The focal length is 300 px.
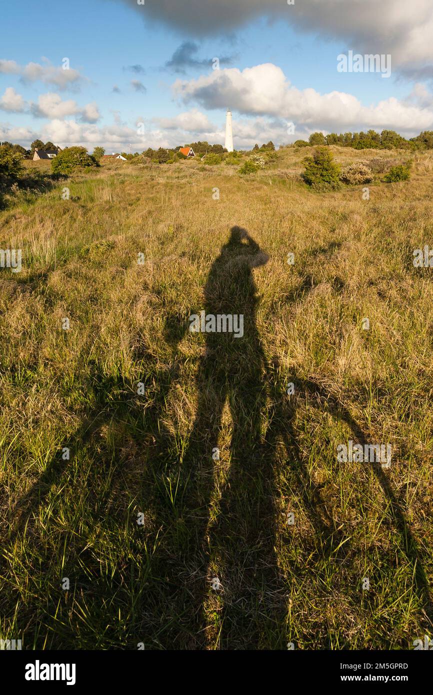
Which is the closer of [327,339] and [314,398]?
[314,398]

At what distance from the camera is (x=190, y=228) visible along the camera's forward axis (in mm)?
8727

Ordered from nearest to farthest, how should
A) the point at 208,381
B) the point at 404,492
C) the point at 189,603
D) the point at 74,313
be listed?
the point at 189,603
the point at 404,492
the point at 208,381
the point at 74,313

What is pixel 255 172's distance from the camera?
69.4ft

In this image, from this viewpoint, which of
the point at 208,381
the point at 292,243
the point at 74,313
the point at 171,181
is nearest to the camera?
the point at 208,381

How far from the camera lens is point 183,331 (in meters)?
3.94

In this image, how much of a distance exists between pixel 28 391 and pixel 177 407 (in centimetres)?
148

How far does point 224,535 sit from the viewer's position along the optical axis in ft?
6.03

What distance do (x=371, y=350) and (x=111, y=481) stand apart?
290 cm

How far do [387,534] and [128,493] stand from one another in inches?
65.1

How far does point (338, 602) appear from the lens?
151 cm

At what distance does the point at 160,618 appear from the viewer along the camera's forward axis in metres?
1.50

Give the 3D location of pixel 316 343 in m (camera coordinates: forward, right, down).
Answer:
(3.51, 1.17, -0.05)

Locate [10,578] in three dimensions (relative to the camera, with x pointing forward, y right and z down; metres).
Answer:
(1.65, -1.13, 1.27)

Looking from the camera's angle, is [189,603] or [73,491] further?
[73,491]

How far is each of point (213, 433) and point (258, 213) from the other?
32.4 feet

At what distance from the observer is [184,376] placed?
10.5 feet

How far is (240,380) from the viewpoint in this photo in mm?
3146

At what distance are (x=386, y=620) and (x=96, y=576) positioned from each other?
1.52 meters

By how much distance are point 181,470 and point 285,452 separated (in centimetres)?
81

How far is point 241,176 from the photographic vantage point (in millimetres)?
18969

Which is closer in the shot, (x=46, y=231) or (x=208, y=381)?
(x=208, y=381)

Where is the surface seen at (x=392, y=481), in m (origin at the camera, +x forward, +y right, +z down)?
(2.09, 1.23, 0.94)
